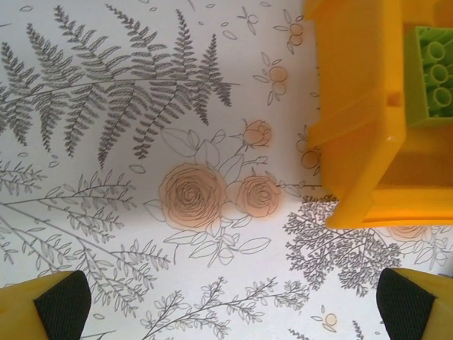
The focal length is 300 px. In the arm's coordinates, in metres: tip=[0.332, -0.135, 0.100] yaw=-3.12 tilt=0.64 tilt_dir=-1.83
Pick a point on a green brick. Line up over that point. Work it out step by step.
Green brick: pixel (433, 71)
Where the gripper would land: (202, 256)
Gap right in the picture ≈ 0.153 m
Gap up in the picture ≈ 0.117 m
Picture right, in the arm's axes = (cos(yaw), sin(yaw)) = (cos(-3.12), sin(-3.12)) = (-1.000, -0.022)
Picture up, in the arm's axes = (-sin(yaw), cos(yaw)) = (0.022, -1.000)
Move = gap right × picture right + gap up × picture up = 0.153 × (-1.000, -0.022) + 0.117 × (0.022, -1.000) = (-0.150, -0.120) m
Target = tip + move = (0.332, -0.135) + (-0.150, -0.120) = (0.182, -0.255) m
Distance to move = √((-0.150)² + (-0.120)²) = 0.192 m
Lined up already (within 0.02 m)? 0.192 ≥ 0.02, so no
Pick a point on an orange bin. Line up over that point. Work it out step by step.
Orange bin: pixel (393, 174)
Where the gripper would land: (202, 256)
Gap right in the picture ≈ 0.130 m
Gap up in the picture ≈ 0.050 m
Picture right, in the arm's axes = (cos(yaw), sin(yaw)) = (cos(-3.12), sin(-3.12)) = (-1.000, -0.022)
Picture up, in the arm's axes = (-sin(yaw), cos(yaw)) = (0.022, -1.000)
Move = gap right × picture right + gap up × picture up = 0.130 × (-1.000, -0.022) + 0.050 × (0.022, -1.000) = (-0.129, -0.053) m
Target = tip + move = (0.332, -0.135) + (-0.129, -0.053) = (0.203, -0.188) m
Distance to move = √((-0.129)² + (-0.053)²) = 0.139 m
Lined up already (within 0.02 m)? 0.139 ≥ 0.02, so no
